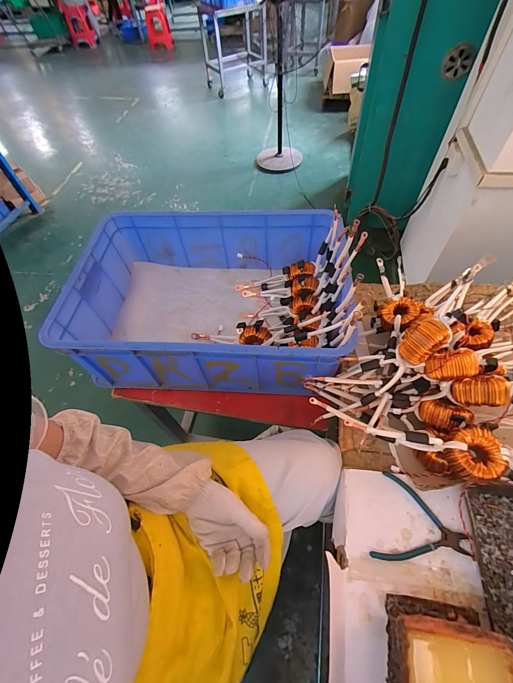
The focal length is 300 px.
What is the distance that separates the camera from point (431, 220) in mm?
1372

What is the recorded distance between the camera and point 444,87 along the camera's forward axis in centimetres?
119.9

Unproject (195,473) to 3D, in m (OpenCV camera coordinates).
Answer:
(-0.091, 0.197, 0.445)

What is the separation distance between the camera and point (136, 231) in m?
0.800

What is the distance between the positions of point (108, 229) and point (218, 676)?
87.8cm

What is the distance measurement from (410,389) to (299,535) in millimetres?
844

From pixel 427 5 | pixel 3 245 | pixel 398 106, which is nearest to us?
pixel 427 5

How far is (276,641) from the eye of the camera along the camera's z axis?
3.077 ft

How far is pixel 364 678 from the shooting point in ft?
1.250

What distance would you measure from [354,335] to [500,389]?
245 millimetres

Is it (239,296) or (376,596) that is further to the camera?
(239,296)

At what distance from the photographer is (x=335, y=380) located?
1.789 feet

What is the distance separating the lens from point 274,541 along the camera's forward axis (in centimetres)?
47.5

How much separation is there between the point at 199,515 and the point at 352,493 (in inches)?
9.93

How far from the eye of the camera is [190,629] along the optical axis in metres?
0.389

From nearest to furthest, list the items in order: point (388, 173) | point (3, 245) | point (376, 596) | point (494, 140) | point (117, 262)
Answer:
point (376, 596)
point (117, 262)
point (494, 140)
point (388, 173)
point (3, 245)

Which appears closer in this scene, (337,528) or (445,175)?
(337,528)

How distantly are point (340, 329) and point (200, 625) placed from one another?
493 mm

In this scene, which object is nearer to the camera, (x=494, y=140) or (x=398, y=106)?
(x=494, y=140)

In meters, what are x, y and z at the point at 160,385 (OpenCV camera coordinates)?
(-0.224, 0.103, 0.692)

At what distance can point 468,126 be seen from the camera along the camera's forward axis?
1.037m

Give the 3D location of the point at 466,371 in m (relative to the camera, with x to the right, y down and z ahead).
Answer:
(0.355, 0.050, 0.504)

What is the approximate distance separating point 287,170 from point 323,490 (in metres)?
2.484
